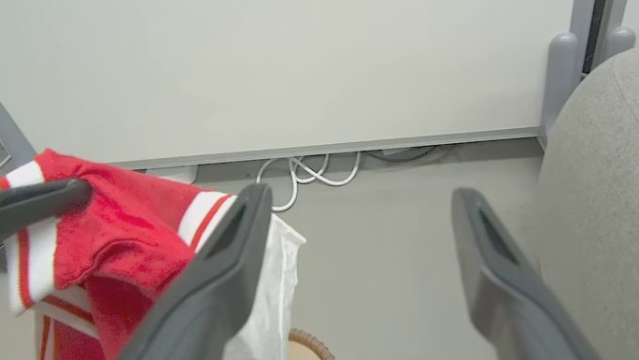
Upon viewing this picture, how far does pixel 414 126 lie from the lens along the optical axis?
757 millimetres

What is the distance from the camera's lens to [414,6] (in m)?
0.626

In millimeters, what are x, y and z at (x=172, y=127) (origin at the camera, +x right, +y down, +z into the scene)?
(-254, -91, 818)

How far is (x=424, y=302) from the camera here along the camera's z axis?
616 mm

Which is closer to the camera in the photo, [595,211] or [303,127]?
[595,211]

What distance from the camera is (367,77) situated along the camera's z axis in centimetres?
70.7

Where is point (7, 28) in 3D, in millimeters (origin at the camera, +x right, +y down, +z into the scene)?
(-476, -232, 729)

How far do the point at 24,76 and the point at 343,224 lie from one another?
22.77 inches

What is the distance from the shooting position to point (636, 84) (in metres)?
0.338

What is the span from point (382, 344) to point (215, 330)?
1.796 ft

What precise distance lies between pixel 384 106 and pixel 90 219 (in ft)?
2.027

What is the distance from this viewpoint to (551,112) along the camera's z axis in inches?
27.55

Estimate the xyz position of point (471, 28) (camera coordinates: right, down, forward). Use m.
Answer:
(0.218, -0.218, 0.636)

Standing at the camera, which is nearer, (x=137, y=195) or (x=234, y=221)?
(x=234, y=221)

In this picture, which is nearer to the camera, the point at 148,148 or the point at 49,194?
the point at 49,194

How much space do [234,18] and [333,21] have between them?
14.4cm

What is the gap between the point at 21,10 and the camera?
27.83 inches

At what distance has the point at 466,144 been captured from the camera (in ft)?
2.796

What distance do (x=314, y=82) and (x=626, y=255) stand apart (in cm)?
53.8

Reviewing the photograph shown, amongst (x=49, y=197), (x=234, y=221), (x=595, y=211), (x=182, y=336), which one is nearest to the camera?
(x=182, y=336)

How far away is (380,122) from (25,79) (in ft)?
1.941

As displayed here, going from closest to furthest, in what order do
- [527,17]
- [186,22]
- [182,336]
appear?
[182,336] → [527,17] → [186,22]

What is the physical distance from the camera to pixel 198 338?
0.072 metres
